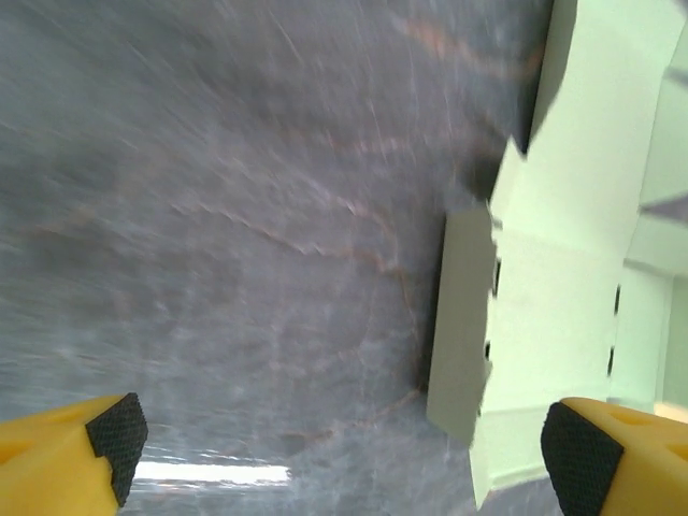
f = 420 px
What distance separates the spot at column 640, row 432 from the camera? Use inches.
That's 2.8 inches.

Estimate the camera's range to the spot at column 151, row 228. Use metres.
Approximately 0.137 metres.

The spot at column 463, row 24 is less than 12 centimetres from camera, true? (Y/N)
N.

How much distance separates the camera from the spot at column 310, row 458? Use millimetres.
The depth is 185 millimetres.

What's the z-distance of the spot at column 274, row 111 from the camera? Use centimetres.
15.3 centimetres or so.

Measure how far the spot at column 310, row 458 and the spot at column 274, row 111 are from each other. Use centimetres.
approx 14.5 centimetres

